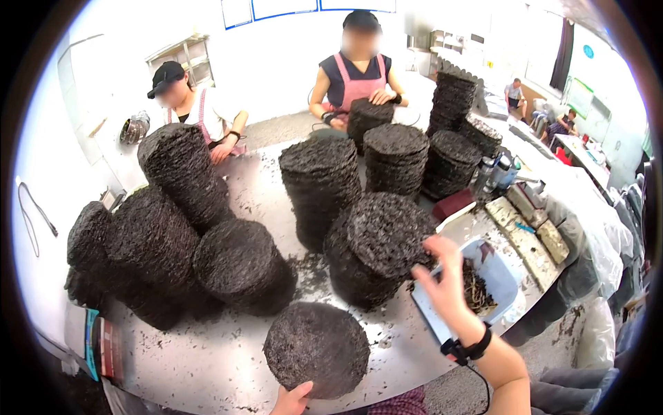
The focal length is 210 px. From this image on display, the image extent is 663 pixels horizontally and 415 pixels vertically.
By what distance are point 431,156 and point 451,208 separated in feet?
0.671

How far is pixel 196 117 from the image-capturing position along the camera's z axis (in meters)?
0.819

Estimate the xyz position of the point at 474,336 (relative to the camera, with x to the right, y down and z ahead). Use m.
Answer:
(0.228, 0.207, 0.249)

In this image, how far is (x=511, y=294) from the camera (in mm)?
394

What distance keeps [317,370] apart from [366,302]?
241mm

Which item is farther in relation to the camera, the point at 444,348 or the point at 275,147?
the point at 275,147

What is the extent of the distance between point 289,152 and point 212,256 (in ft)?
1.079

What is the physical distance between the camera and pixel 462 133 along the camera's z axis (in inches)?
28.72

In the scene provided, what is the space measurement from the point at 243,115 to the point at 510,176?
4.542ft

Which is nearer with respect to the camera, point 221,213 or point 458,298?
point 458,298

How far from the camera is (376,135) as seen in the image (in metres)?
0.636

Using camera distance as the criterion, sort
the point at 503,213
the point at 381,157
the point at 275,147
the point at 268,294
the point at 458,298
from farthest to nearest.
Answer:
the point at 275,147
the point at 503,213
the point at 381,157
the point at 268,294
the point at 458,298

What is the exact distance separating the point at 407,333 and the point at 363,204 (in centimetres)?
36.2

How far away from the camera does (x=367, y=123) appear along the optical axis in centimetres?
83.0

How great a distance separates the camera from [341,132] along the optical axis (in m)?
0.953

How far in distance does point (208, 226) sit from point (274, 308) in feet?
1.056

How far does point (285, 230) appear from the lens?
27.94 inches

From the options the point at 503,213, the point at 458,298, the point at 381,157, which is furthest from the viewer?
the point at 503,213

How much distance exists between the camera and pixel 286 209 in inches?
30.12

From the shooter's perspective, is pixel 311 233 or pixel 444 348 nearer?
pixel 444 348

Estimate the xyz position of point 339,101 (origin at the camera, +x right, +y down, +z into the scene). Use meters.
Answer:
(0.016, -0.604, 1.054)

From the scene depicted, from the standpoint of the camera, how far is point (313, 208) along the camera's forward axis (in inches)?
20.42

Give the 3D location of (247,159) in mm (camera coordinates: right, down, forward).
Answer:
(-458, -267, 1007)
